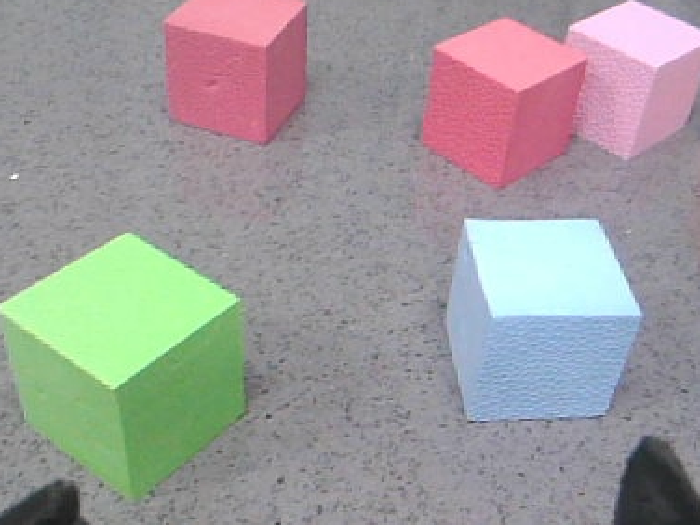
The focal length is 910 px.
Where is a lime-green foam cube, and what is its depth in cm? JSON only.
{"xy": [123, 345], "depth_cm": 30.8}
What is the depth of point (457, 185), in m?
0.50
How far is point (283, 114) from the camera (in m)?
0.53
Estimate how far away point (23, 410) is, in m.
0.35
